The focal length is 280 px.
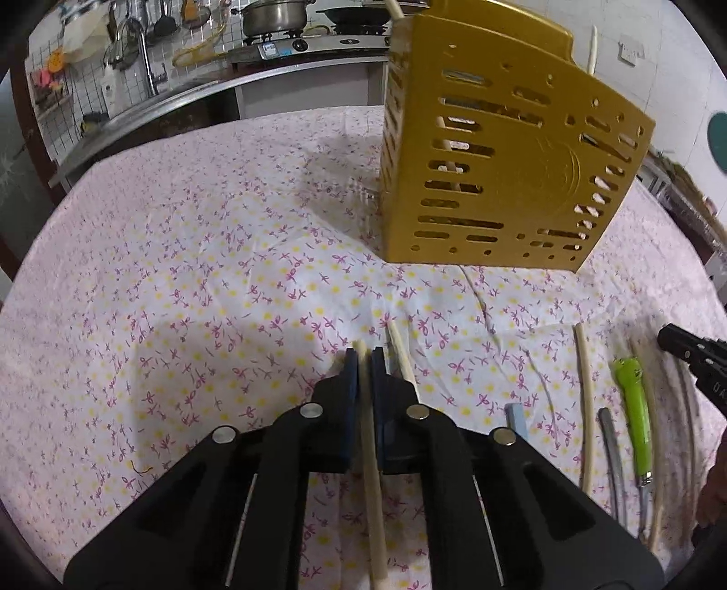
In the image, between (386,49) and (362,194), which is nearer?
(362,194)

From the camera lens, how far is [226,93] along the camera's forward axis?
61.3cm

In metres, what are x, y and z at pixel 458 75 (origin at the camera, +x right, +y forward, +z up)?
(0.036, 0.078, 0.081)

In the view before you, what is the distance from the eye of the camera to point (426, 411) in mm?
78

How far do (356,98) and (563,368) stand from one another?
117.9cm

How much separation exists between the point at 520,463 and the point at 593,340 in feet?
0.433

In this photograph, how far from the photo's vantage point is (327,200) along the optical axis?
7.47 inches

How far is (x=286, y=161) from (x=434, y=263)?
15.9 centimetres

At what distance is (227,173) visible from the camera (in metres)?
0.213

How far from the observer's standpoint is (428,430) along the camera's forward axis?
7.0 cm

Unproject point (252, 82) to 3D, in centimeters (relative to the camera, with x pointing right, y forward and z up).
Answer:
(-33.4, 62.8, 62.8)

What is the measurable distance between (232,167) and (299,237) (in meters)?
0.125

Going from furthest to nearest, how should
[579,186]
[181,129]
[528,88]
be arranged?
[181,129]
[579,186]
[528,88]

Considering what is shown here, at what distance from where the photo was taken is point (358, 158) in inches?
9.02

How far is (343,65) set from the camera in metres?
0.792

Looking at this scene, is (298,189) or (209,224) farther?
(298,189)

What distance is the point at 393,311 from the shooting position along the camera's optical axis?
14.0cm
